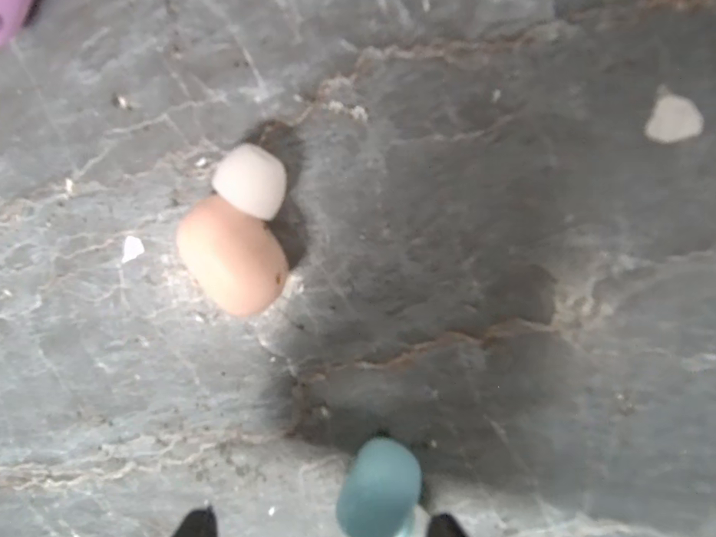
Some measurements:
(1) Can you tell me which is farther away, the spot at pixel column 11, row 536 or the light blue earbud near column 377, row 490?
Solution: The spot at pixel column 11, row 536, it's more distant.
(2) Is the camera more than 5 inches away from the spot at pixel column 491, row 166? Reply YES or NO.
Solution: NO
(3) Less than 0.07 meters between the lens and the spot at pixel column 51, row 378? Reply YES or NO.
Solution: NO
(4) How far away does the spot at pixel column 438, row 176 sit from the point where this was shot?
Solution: It's 8.9 centimeters away.
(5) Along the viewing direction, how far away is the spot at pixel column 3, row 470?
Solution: Close to 13.3 centimeters.
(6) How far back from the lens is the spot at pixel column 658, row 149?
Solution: Depth: 8.3 centimeters.
